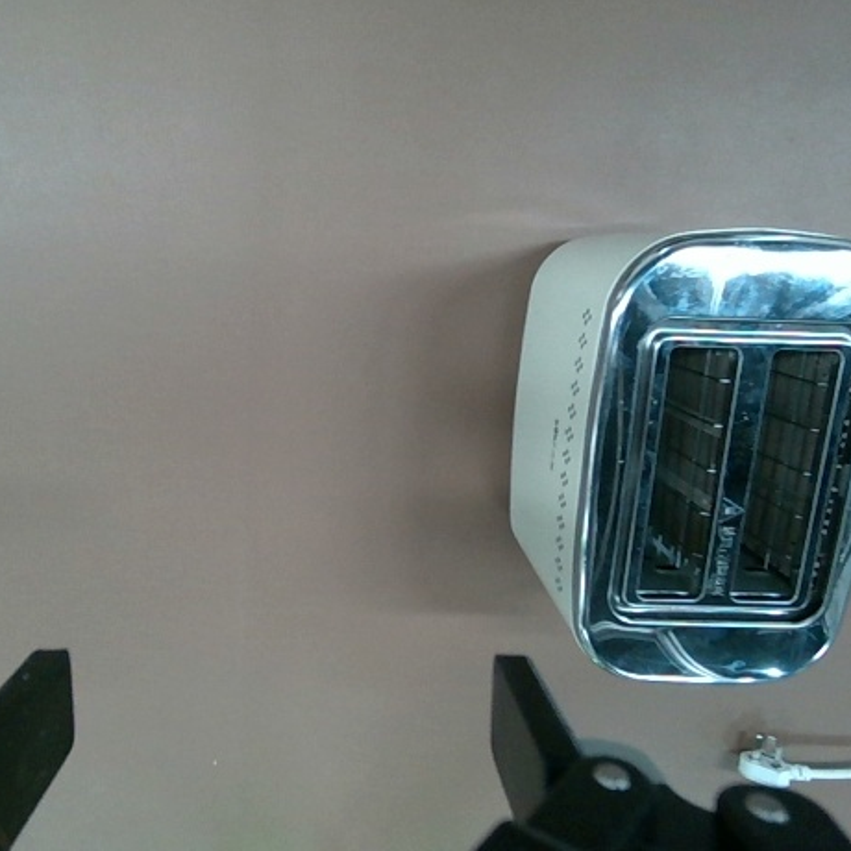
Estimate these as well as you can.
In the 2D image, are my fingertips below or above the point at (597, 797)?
The fingertips appear above the point at (597, 797) in the 2D image.
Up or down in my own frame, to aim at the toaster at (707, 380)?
Up, in the image.
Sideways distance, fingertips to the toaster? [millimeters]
Maybe 206 mm to the right.
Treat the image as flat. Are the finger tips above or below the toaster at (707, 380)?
The finger tips appear below the toaster at (707, 380) in the image.
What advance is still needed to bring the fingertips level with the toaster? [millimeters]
Approx. 212 mm.
